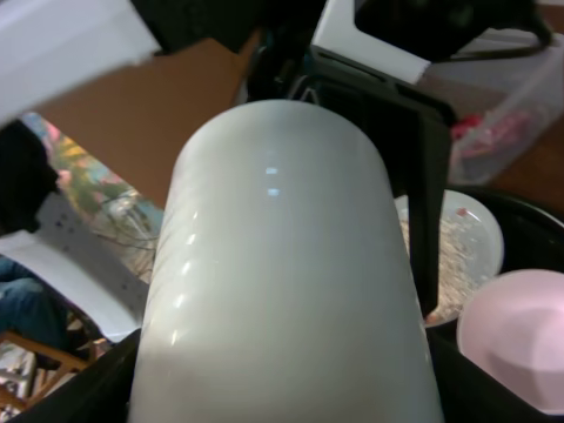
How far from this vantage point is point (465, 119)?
0.524 meters

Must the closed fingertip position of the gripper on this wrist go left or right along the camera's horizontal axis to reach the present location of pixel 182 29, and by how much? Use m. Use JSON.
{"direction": "left", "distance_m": 0.054}

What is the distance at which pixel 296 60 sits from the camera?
0.156 meters

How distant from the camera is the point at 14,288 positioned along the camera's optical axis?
1.581 meters

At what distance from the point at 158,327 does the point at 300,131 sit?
0.058m

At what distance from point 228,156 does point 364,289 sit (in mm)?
47

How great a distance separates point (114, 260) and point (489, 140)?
1.491 ft

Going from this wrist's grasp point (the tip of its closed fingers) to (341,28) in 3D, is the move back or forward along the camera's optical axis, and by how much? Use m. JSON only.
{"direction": "forward", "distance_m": 0.062}

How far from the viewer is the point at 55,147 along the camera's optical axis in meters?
2.264

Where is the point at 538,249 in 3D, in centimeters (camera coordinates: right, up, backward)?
(26.9, -4.0, -39.6)

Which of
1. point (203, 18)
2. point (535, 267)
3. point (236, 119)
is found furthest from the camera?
point (535, 267)

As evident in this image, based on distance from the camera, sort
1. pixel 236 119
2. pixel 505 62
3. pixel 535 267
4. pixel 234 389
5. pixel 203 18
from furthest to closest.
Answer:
pixel 505 62 → pixel 535 267 → pixel 203 18 → pixel 236 119 → pixel 234 389

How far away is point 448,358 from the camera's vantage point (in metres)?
0.076

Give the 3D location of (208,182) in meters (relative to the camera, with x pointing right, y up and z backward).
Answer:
(-0.018, 0.007, -0.094)

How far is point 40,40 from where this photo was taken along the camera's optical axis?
0.219 metres

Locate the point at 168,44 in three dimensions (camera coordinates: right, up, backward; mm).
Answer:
(-64, 95, -215)

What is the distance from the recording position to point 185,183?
3.97 inches

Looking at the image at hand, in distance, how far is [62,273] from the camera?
368 millimetres

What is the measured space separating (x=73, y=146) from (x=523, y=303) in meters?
2.525

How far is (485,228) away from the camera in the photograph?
1.434 ft

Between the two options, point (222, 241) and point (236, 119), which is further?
point (236, 119)

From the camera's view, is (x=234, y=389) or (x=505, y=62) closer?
(x=234, y=389)

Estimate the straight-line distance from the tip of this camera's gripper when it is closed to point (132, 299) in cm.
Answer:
37.9

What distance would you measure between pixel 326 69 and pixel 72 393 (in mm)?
129

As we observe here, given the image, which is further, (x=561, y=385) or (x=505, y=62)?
(x=505, y=62)

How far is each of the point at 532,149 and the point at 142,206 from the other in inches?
97.28

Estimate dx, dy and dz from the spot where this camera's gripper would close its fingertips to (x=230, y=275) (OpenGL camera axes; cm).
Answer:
(-1.0, 2.2, 2.0)
